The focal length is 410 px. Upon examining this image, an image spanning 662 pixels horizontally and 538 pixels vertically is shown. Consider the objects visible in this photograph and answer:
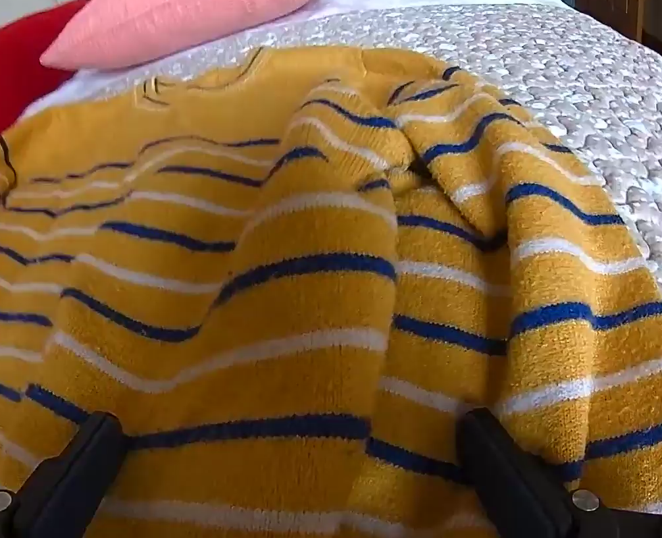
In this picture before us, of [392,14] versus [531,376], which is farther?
[392,14]

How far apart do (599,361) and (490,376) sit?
0.034 meters

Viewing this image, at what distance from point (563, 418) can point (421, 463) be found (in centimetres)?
3.7

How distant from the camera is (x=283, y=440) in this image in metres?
0.079

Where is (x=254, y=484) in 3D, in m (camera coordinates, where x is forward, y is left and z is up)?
(0.075, 0.015, -0.044)

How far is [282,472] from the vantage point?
75 millimetres

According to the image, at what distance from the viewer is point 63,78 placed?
725 millimetres

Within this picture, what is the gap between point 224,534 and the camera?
7.0 cm

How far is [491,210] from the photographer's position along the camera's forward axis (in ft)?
0.422

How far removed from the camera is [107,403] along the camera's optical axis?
0.356ft

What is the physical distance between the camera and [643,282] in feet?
0.328

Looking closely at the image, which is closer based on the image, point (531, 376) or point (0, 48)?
point (531, 376)

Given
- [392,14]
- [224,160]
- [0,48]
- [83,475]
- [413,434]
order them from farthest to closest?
[0,48]
[392,14]
[224,160]
[413,434]
[83,475]

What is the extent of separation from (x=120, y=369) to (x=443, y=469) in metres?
0.101

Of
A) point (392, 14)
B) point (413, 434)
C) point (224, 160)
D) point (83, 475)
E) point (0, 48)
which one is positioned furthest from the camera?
point (0, 48)

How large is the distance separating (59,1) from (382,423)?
252.7 centimetres

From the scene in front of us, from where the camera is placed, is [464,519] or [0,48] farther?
[0,48]

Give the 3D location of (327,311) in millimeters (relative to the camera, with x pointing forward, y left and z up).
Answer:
(95, 1, -10)

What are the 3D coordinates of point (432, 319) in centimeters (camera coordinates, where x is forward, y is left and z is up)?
(11.6, -3.0, -1.4)

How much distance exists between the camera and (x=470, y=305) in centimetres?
11.7

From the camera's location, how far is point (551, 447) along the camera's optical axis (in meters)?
0.080

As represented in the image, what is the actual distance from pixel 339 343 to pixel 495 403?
0.157ft

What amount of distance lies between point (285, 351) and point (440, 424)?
0.045m
